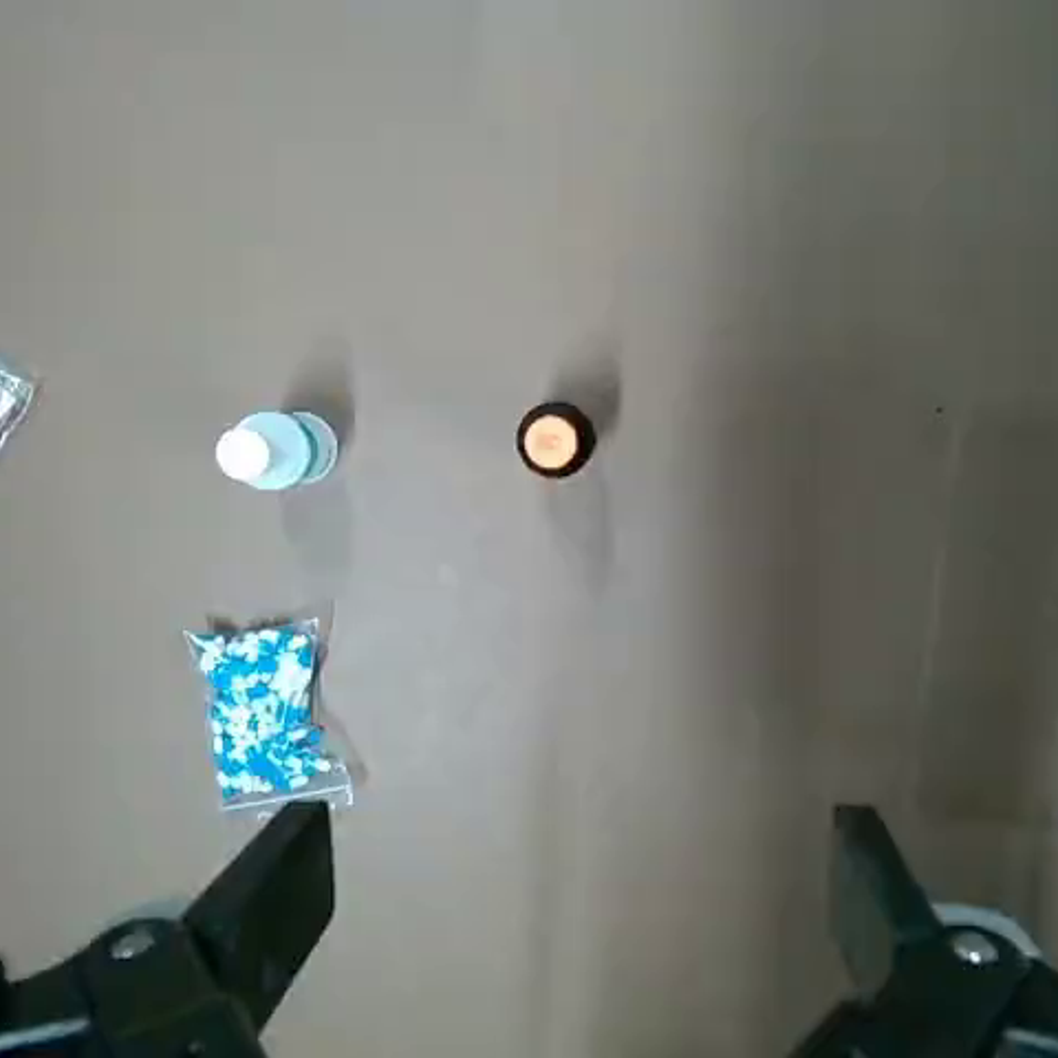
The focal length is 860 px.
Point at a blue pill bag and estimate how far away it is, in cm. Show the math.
Position in the image: (265, 710)
Endpoints: (207, 727), (322, 705)
Size in the image = sqrt((322 - 207)^2 + (727 - 705)^2) = 117 px
Physical size ≈ 7.8 cm
Depth = focal length * physical size / size in the image = 860 * 7.8 / 117 = 57.3 cm
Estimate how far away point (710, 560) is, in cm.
58.0
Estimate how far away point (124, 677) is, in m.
0.581
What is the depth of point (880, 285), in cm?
55.6
